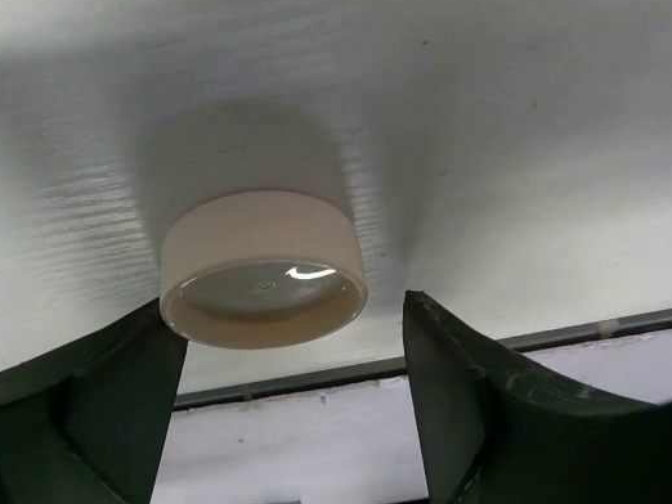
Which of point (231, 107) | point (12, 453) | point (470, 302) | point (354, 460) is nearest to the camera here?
point (12, 453)

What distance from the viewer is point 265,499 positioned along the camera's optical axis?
0.594 metres

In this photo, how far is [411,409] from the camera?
273mm

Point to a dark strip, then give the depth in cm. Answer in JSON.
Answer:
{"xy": [568, 336], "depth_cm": 21.9}

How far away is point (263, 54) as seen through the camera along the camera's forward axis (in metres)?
0.082

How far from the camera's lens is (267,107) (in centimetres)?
9.1

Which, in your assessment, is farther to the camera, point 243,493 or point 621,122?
point 243,493

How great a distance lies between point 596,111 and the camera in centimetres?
10.5

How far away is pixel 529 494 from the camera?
6.4 centimetres

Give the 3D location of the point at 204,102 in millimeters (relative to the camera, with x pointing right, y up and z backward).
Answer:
(-23, 27, -88)

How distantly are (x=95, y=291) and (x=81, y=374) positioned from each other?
0.061 m

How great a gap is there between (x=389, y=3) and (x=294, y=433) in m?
0.261

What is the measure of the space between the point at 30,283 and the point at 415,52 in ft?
0.369

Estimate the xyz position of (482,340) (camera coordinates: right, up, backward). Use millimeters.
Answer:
(29, -18, -103)

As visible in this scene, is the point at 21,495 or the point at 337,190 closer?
the point at 21,495

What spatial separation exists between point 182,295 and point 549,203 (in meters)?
0.096

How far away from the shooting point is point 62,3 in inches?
2.73

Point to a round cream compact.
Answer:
[263, 269]

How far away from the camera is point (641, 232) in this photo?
151 millimetres
